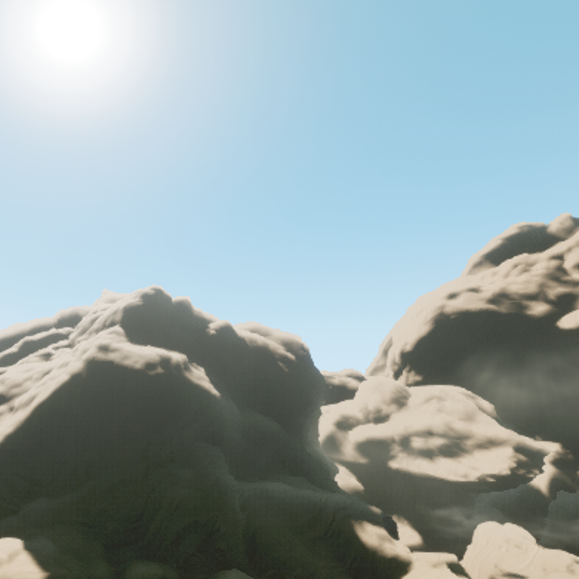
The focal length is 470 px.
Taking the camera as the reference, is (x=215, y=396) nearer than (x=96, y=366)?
No

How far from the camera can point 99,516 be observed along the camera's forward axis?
3444 centimetres

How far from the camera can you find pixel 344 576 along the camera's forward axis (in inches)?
1574

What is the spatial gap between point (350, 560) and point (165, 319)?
33664mm

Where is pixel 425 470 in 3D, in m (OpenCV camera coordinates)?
(20.14, 28.36, 78.25)

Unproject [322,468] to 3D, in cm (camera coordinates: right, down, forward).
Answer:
(345, 2256, 6067)

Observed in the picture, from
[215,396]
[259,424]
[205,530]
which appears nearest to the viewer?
[205,530]

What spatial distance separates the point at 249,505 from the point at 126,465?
38.3 ft

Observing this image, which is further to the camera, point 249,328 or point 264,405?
point 249,328

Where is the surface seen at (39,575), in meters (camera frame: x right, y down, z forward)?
(-14.46, 16.63, 25.84)

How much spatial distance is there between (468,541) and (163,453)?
2388 inches

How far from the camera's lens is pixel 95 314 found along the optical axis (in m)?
57.4

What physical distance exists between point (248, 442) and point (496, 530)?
106 feet

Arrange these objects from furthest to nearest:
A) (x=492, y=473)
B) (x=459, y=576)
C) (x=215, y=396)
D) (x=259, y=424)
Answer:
(x=492, y=473)
(x=259, y=424)
(x=215, y=396)
(x=459, y=576)

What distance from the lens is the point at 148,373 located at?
1680 inches

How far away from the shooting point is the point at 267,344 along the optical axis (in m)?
69.1

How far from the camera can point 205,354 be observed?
2284 inches

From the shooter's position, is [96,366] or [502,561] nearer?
[96,366]

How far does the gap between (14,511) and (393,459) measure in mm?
64465

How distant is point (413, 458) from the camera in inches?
3227

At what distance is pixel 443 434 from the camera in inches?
3209

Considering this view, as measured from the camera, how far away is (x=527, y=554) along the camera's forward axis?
57.5 metres

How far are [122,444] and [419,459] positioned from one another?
56.2 meters
